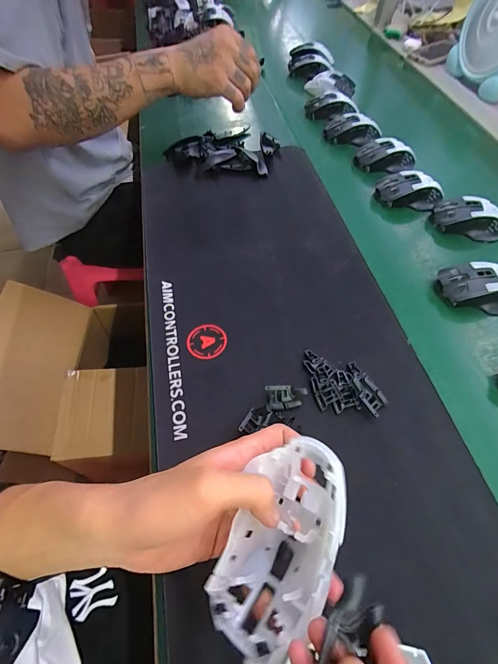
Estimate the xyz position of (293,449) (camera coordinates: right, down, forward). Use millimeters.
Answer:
(29, 77, 219)

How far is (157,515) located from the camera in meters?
0.19

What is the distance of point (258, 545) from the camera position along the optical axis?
0.22 metres

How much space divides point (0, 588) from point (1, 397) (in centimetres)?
48.8

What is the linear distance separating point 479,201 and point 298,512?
540mm

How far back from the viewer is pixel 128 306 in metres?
0.83

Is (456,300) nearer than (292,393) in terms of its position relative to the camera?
No

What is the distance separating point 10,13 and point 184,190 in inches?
13.06

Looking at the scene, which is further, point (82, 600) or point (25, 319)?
point (25, 319)

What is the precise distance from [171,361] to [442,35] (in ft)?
4.44

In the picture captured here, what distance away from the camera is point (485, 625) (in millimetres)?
266

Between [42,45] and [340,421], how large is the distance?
0.71 metres

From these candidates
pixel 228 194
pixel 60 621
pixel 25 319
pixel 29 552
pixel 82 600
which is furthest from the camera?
pixel 25 319

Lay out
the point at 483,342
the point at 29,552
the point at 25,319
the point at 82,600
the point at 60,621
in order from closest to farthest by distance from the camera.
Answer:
1. the point at 29,552
2. the point at 60,621
3. the point at 82,600
4. the point at 483,342
5. the point at 25,319

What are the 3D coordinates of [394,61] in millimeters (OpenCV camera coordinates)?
(431, -803, 995)

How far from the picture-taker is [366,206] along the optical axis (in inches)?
22.25

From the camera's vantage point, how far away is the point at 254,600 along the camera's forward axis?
7.94 inches

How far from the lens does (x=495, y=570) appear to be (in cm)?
28.2

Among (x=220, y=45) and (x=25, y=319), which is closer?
(x=220, y=45)

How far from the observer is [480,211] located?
506 mm

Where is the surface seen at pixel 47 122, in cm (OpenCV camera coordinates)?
(-26.8, -27.9, 44.5)

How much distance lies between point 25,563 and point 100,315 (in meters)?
0.67

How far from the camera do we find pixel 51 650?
0.32 meters
